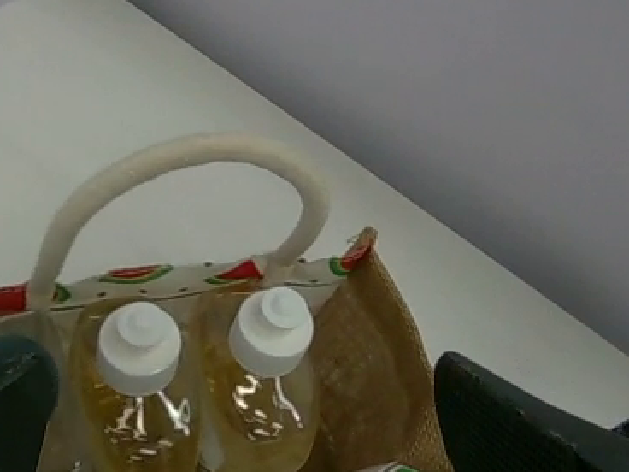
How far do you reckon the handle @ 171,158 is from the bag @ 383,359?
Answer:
17.8 centimetres.
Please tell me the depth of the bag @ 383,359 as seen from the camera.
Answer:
33.1 centimetres.
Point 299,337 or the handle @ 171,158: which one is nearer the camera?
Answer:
The handle @ 171,158.
